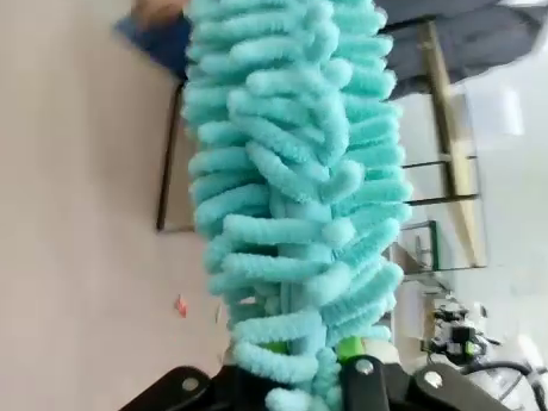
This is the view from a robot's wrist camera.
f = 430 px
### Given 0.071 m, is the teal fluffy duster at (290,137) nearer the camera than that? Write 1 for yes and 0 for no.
0

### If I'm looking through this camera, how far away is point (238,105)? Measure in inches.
4.5 in

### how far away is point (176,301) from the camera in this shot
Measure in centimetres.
51.6 cm

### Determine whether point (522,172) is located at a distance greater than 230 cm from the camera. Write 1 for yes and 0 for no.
1

